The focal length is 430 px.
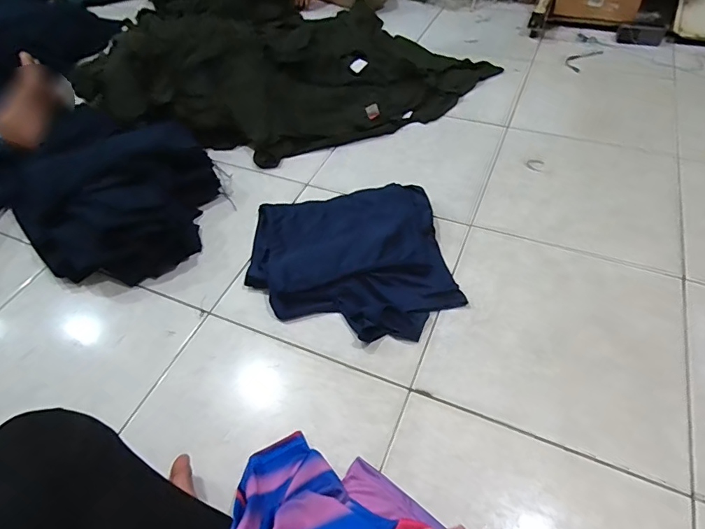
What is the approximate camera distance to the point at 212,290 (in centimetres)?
85.0

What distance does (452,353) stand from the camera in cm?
73.8

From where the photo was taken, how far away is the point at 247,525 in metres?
0.527

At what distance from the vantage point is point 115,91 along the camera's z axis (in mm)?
1118

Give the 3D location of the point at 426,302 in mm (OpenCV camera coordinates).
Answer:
(136, 70, 788)

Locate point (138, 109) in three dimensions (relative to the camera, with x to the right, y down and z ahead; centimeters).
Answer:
(-52.1, -37.8, 105.2)

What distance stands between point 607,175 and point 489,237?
1.041 feet

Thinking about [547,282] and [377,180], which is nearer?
[547,282]

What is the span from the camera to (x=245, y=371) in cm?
73.4

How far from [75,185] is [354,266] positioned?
1.798ft

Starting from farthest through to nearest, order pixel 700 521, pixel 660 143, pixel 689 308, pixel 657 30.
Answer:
pixel 657 30 → pixel 660 143 → pixel 689 308 → pixel 700 521

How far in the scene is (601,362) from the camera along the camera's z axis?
687 millimetres

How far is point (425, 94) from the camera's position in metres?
1.223

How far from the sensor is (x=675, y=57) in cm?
127.7

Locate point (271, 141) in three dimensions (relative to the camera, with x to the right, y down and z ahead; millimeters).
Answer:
(-202, -307, 1077)

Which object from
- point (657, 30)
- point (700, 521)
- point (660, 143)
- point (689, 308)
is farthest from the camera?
point (657, 30)

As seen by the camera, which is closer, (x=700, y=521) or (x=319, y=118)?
(x=700, y=521)

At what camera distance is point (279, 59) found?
3.883 feet

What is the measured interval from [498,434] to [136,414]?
57.1 cm

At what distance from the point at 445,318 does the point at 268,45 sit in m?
0.925

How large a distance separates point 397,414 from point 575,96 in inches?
39.06

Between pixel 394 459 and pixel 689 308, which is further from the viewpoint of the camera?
pixel 689 308

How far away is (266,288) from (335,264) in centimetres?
14.3
